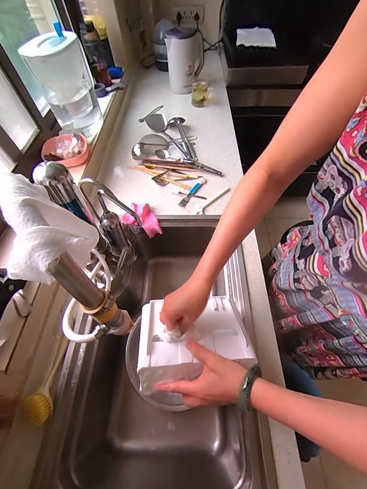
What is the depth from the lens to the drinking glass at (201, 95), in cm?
102.5
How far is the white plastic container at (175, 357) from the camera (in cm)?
41.5
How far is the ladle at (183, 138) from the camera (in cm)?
85.7
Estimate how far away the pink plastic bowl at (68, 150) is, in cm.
68.9
